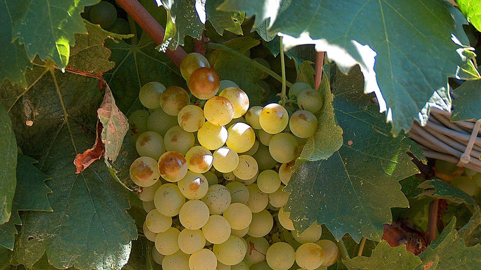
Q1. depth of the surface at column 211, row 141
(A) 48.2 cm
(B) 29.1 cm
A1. A

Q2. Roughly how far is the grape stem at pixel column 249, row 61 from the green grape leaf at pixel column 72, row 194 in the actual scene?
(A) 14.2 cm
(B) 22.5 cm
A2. A

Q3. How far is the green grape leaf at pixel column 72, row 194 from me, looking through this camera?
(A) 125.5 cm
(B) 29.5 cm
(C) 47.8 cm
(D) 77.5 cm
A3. C

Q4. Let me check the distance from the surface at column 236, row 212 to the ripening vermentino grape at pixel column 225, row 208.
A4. 0.7 cm

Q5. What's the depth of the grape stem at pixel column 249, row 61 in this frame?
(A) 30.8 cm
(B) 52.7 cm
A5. B

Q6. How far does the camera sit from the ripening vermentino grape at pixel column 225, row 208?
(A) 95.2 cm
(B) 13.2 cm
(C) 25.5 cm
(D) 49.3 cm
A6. D

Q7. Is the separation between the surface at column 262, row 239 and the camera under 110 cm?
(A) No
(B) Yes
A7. B

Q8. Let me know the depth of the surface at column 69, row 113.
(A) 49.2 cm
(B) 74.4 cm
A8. A

